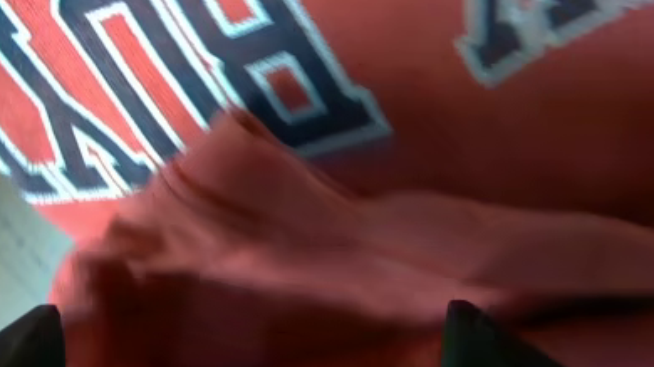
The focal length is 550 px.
Going 1.6 centimetres along the direction the fingers point: short of the fabric at (259, 292) still? Answer yes or no. -> Yes.
Does the direction the gripper faces take it within 3 centimetres of the fabric at (259, 292)? Answer yes or no. -> Yes.
